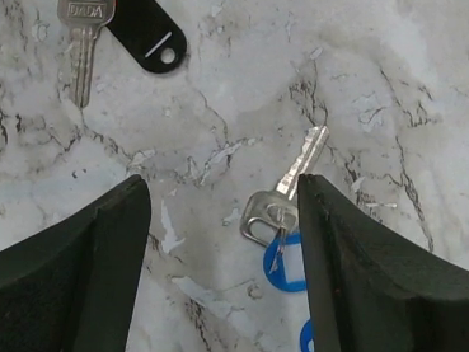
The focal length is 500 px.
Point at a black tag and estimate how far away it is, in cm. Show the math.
Position in the image: (145, 29)
Opposite edges: (119, 42), (159, 6)
Span in the image = sqrt((159 - 119)^2 + (42 - 6)^2) = 54 px
Actual span: about 2.1 cm
Depth = focal length * actual span / span in the image = 500 * 2.1 / 54 = 19.4 cm
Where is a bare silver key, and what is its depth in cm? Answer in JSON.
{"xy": [85, 6], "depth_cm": 20.1}
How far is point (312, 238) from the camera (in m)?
0.118
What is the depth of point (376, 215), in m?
0.195
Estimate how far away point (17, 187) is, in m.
0.196
